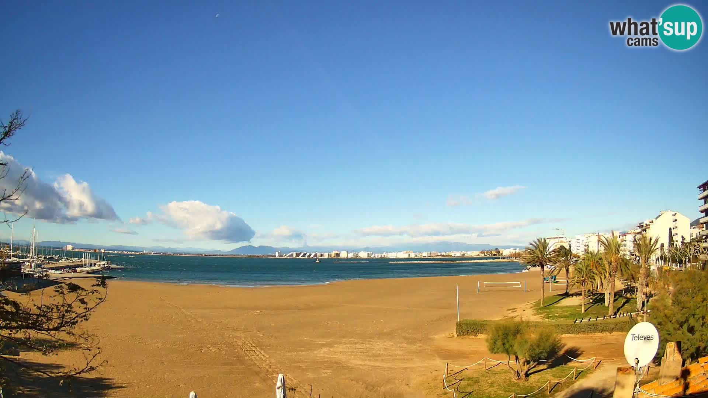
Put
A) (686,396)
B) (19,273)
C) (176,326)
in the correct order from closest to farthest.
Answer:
(19,273) → (686,396) → (176,326)

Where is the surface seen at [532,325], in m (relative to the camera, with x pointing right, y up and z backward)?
(10.32, -7.33, -24.44)

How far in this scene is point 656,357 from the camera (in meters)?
17.8

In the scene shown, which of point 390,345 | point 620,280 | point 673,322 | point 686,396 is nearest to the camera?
point 686,396

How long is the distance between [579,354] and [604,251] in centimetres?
1498

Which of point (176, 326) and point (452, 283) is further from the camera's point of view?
point (452, 283)

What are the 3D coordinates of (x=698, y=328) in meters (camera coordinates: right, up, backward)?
(12.59, -4.73, -15.45)

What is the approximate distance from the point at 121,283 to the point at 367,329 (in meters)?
56.6

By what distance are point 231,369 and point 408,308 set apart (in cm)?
2484

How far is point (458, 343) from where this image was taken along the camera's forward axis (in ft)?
86.5

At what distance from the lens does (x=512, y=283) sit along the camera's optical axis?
6906 cm

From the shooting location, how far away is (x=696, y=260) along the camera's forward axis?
57.6 m

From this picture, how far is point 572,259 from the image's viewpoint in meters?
46.2

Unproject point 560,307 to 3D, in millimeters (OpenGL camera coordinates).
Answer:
(16800, -8843, -34375)

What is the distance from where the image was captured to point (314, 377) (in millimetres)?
20391

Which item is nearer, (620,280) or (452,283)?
(620,280)

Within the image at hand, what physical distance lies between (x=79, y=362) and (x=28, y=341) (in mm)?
16599

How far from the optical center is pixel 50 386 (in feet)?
57.9

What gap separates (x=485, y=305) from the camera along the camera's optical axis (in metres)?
44.4

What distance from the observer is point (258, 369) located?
21.7 metres

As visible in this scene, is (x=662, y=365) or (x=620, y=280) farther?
(x=620, y=280)

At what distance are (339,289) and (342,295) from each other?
8433mm

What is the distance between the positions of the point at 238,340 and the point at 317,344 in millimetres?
5466
